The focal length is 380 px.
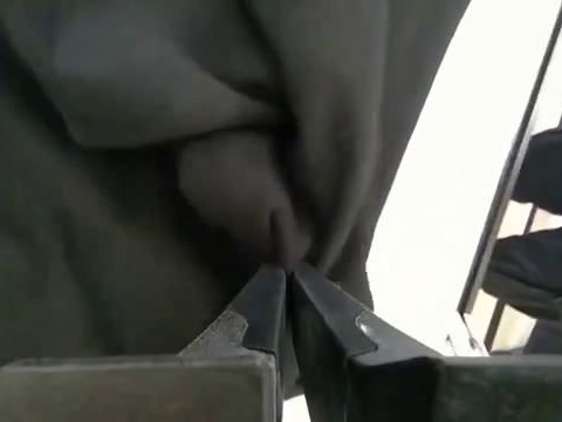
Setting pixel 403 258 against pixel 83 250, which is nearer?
pixel 83 250

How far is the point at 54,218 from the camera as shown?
11.8cm

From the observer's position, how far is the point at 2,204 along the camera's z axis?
0.113m

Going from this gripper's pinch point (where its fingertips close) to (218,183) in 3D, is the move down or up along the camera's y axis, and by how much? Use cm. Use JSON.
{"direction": "up", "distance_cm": 2.8}

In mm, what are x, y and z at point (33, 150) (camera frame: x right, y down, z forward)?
(-78, -19, 113)

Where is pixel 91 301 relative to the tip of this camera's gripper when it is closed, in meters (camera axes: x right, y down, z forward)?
(-0.067, 0.011, 0.017)

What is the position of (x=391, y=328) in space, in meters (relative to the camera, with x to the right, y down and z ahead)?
(0.019, 0.021, 0.068)

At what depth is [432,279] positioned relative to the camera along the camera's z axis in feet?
0.740

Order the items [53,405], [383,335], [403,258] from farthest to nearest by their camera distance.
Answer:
[403,258] → [383,335] → [53,405]

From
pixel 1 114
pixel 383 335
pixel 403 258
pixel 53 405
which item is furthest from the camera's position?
pixel 403 258

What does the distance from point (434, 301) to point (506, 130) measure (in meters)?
0.110

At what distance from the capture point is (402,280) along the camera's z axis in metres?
0.214

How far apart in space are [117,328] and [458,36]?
0.705ft

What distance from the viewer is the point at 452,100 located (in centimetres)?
21.3

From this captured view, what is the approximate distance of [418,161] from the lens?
0.207 m

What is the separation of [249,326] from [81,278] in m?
0.085

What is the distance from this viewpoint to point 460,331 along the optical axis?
0.775 ft

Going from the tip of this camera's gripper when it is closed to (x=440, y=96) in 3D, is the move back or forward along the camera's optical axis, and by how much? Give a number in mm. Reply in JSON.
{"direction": "forward", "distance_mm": 98}

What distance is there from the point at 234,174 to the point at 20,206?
0.070m

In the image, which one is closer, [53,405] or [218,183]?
[53,405]

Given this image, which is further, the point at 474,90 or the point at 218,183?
the point at 474,90

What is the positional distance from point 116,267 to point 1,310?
3.8cm

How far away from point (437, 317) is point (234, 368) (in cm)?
22.5

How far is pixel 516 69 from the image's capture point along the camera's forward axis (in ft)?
0.757

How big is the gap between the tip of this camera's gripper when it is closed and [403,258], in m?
0.121

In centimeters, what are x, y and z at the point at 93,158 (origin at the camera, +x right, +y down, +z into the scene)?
(-6.2, -1.7, 12.0)

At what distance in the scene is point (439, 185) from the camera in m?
0.218
